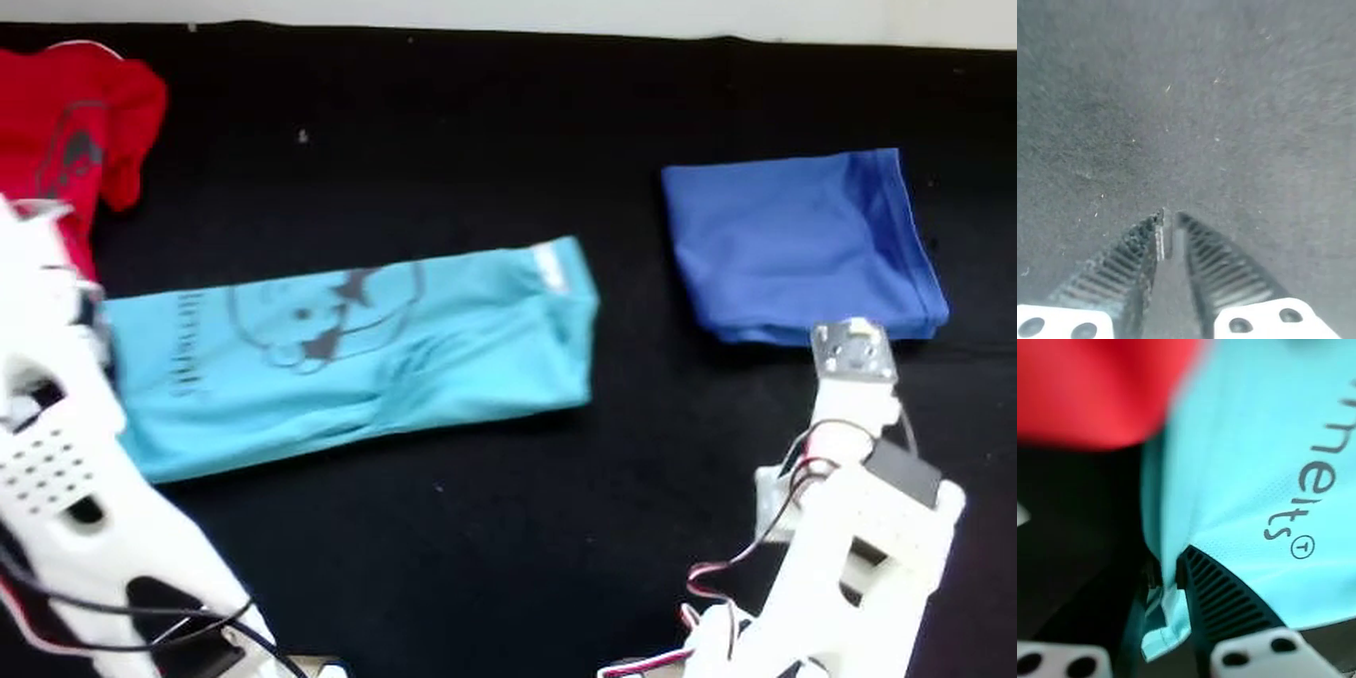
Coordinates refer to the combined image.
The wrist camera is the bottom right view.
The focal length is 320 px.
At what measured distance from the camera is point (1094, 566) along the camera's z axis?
0.447 ft

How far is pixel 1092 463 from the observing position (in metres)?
0.113

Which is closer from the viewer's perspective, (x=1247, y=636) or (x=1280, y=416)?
(x=1247, y=636)

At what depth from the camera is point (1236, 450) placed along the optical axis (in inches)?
4.89

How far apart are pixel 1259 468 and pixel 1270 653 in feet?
0.251

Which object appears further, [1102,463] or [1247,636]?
[1102,463]

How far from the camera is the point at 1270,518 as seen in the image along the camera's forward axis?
14.6 centimetres

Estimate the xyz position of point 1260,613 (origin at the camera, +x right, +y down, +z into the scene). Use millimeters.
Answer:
(21, 29, 89)

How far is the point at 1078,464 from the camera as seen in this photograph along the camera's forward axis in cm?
11.1

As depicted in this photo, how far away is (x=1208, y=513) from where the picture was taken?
0.132m

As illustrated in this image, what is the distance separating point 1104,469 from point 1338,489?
106 millimetres

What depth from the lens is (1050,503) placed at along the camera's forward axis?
0.115 meters

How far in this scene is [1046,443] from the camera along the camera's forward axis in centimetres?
10.3

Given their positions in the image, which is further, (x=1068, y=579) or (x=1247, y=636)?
(x=1068, y=579)

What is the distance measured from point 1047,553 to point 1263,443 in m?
0.095

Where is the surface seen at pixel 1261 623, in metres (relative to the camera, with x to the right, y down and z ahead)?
(0.020, 0.030, 0.086)

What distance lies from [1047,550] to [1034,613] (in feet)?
0.138
